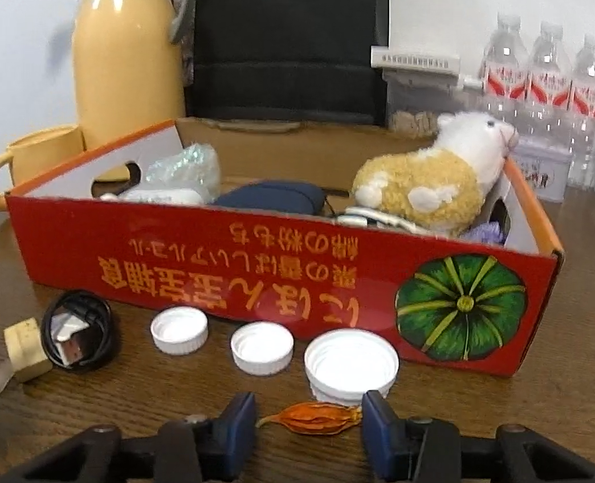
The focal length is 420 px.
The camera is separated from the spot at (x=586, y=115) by 45 centimeters.
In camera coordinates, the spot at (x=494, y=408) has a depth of 17 centimeters.
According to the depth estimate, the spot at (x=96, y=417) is 16 centimeters from the camera.
